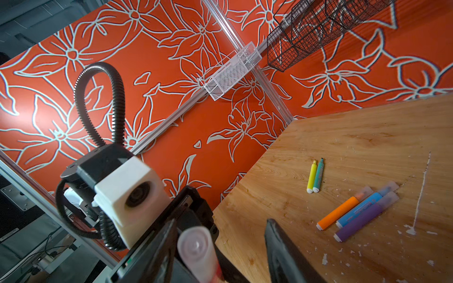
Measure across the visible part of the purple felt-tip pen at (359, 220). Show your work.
True size ≈ 13.5 cm
Edges: (336, 239), (395, 194)
Size in pixels = √((395 − 336)² + (239 − 194)²) = 74 px
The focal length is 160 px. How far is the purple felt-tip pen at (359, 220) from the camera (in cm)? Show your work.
Depth = focal length × true size / size in pixels = 160 × 13.5 / 74 = 29.2 cm
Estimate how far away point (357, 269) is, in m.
0.260
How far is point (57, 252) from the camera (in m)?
0.678
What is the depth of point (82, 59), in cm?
63.4
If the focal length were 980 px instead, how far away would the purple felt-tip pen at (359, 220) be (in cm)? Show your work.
Depth = focal length × true size / size in pixels = 980 × 13.5 / 74 = 178.8 cm
